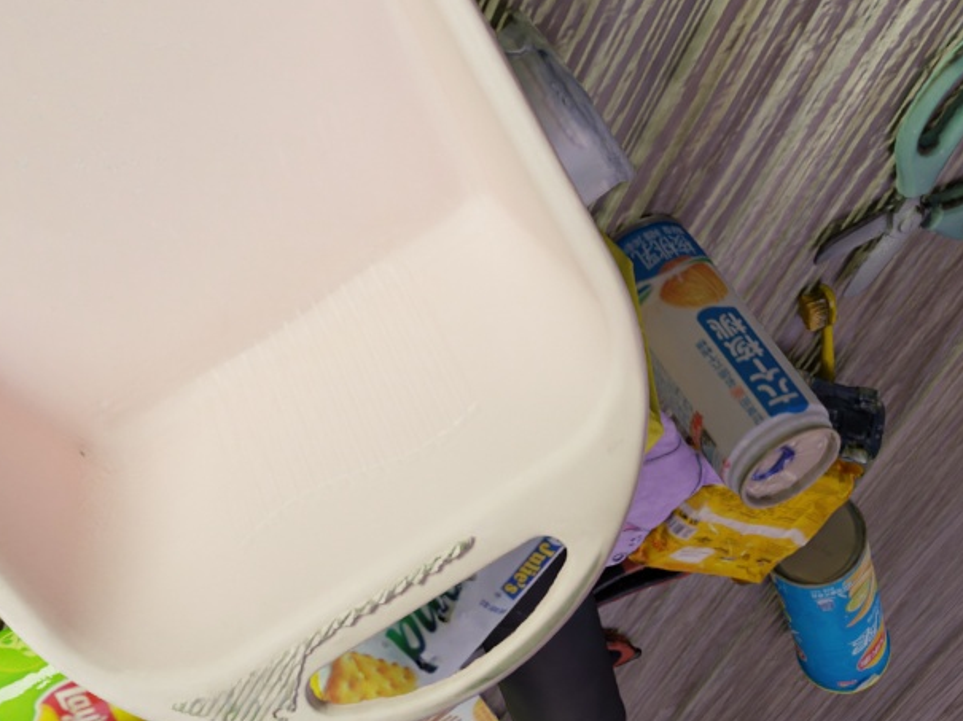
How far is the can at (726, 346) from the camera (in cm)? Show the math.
Edges: (618, 240), (811, 485)
Actual size parallel to the image plane: about 13.6 cm
Size in the image = sqrt((811 - 618)^2 + (485 - 240)^2) = 312 px
Focal length: about 1460 px
Depth = focal length * actual size / size in the image = 1460 * 13.6 / 312 = 63.6 cm
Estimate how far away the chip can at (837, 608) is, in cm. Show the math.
Edges: (833, 513), (870, 687)
Actual size parallel to the image plane: about 12.2 cm
Size in the image = sqrt((870 - 833)^2 + (687 - 513)^2) = 178 px
Depth = focal length * actual size / size in the image = 1460 * 12.2 / 178 = 100.1 cm
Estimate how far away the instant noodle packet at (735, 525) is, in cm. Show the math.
Edges: (626, 565), (861, 470)
Actual size parallel to the image plane: about 14.9 cm
Size in the image = sqrt((861 - 626)^2 + (565 - 470)^2) = 253 px
Depth = focal length * actual size / size in the image = 1460 * 14.9 / 253 = 86.0 cm
